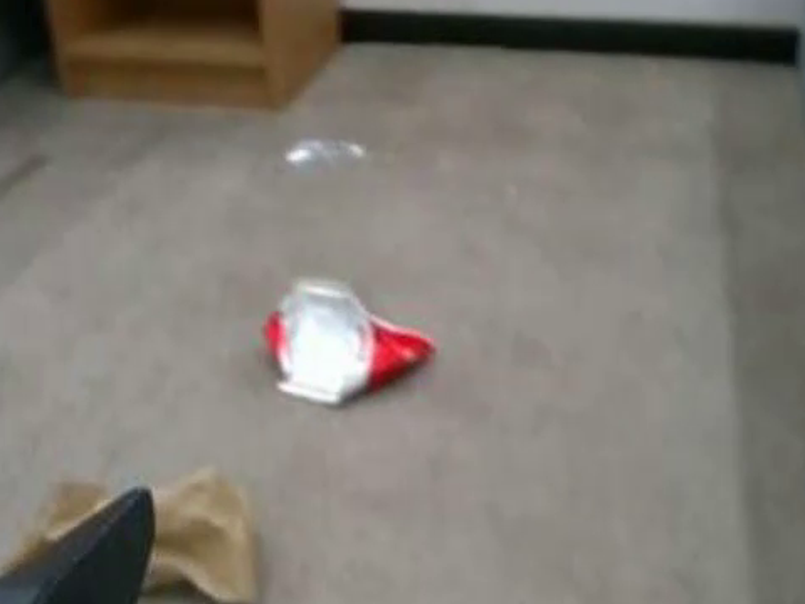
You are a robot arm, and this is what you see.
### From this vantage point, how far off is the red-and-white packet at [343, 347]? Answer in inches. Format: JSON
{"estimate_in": 30.2}

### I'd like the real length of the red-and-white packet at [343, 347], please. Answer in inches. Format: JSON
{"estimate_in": 4.9}

